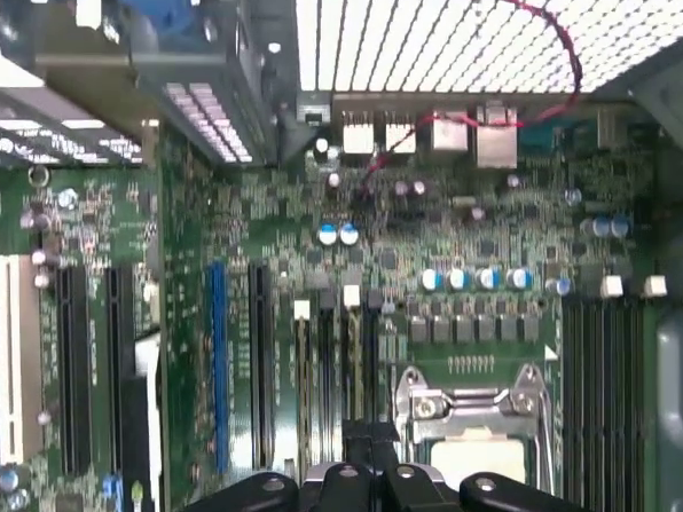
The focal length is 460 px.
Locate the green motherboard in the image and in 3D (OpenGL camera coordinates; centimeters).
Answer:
[478,226], at (6.3, 1.4, -21.0)

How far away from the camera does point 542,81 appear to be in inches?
6.45

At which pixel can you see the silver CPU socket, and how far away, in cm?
(472, 410), 20.3 cm

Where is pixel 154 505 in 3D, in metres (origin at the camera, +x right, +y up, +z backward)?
(-0.056, -0.074, -0.131)

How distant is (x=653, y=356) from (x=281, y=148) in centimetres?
20.0

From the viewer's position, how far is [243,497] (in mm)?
93

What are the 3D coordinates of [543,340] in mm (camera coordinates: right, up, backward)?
(95, -40, -211)

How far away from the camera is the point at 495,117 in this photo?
0.182m

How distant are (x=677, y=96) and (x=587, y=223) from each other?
0.071 meters

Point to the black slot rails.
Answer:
[319, 364]

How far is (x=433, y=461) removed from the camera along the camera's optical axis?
0.200 metres

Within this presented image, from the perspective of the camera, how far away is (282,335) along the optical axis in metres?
0.203

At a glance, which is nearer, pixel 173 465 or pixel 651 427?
pixel 173 465

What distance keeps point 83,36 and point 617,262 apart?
0.223 metres

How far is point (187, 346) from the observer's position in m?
0.151

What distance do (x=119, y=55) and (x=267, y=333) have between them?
131 millimetres

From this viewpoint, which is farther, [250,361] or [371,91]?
[250,361]

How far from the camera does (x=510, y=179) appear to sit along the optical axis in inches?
7.86

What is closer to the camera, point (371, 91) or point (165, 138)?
point (165, 138)

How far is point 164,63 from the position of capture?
0.314 ft
